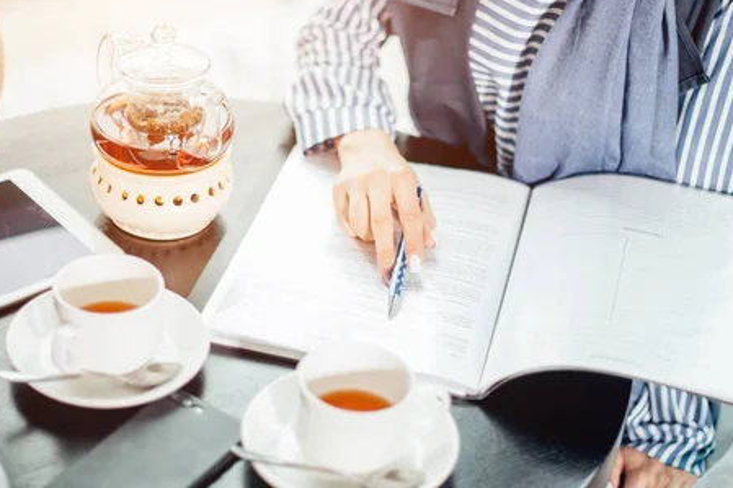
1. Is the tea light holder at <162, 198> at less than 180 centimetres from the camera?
Yes
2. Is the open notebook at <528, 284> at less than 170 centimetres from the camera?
Yes
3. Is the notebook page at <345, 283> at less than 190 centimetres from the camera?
Yes
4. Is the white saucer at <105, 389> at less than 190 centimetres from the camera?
Yes
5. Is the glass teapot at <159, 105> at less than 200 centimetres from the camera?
Yes
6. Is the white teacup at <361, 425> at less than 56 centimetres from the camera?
No
